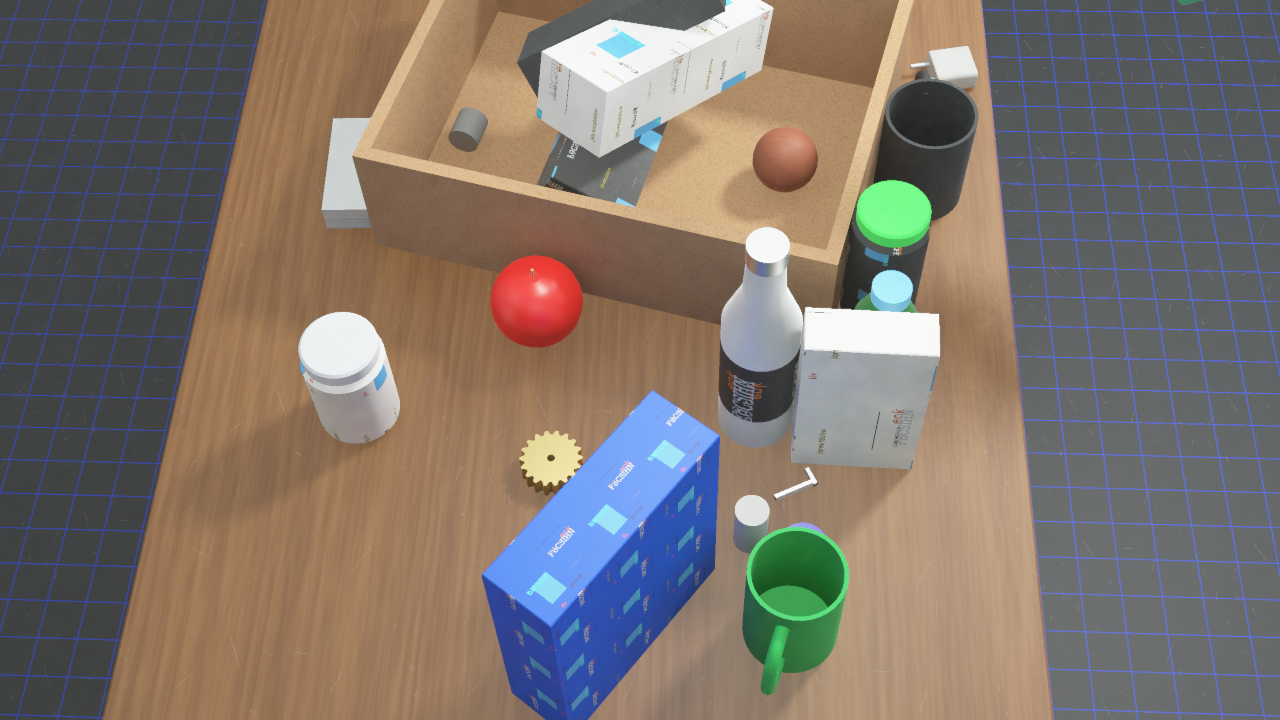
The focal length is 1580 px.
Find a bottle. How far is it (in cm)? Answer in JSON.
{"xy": [760, 346], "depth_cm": 114.0}
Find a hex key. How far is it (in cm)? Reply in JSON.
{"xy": [798, 487], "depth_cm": 123.6}
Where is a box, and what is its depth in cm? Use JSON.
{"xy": [607, 561], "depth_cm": 98.4}
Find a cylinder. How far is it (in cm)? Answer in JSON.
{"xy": [750, 522], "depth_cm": 117.4}
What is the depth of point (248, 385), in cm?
130.4
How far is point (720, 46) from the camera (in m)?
1.315
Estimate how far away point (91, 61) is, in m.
2.525
